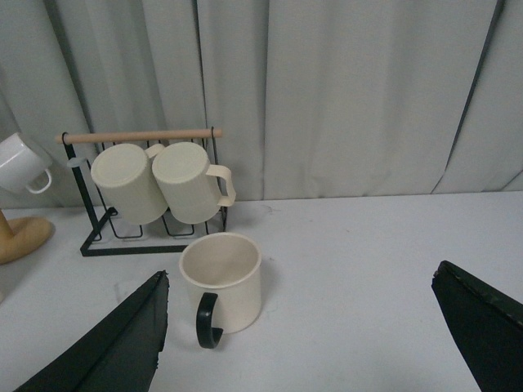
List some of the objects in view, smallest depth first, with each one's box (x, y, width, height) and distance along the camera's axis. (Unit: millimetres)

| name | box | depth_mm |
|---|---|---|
| white mug | [91, 144, 77, 81] | 412 |
| white mug | [152, 142, 84, 82] | 414 |
| white mug | [179, 232, 83, 116] | 446 |
| black metal dish rack | [57, 127, 170, 129] | 474 |
| white mug | [0, 133, 52, 61] | 478 |
| wooden mug stand | [0, 209, 53, 56] | 541 |

